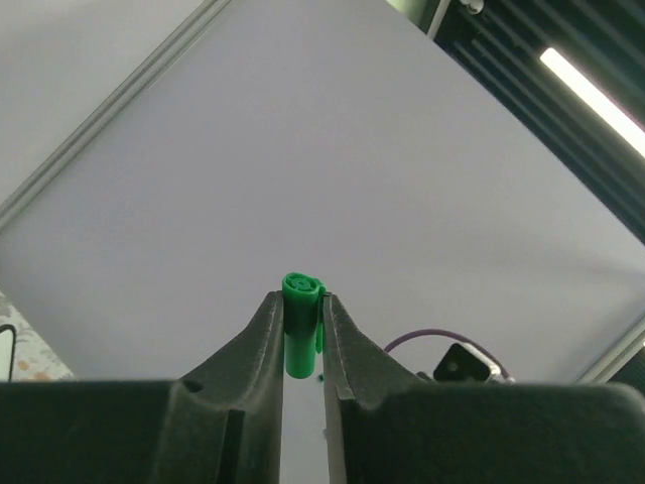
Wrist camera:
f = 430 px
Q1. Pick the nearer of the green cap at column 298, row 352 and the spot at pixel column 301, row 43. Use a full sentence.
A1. Between the spot at pixel column 301, row 43 and the green cap at column 298, row 352, the nearer to the camera turns out to be the green cap at column 298, row 352.

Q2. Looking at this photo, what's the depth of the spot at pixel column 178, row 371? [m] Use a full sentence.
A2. The estimated depth of the spot at pixel column 178, row 371 from the camera is 0.845 metres.

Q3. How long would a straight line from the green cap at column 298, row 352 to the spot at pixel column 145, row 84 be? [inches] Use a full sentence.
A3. The distance from the green cap at column 298, row 352 to the spot at pixel column 145, row 84 is 34.7 inches.

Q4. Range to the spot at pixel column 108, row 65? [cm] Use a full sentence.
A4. The z-distance from the camera to the spot at pixel column 108, row 65 is 79.2 centimetres.

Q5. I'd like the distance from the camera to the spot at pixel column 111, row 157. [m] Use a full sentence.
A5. The distance from the camera to the spot at pixel column 111, row 157 is 0.874 metres.

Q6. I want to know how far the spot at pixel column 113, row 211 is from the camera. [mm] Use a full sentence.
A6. From the viewpoint of this photo, the spot at pixel column 113, row 211 is 868 millimetres away.

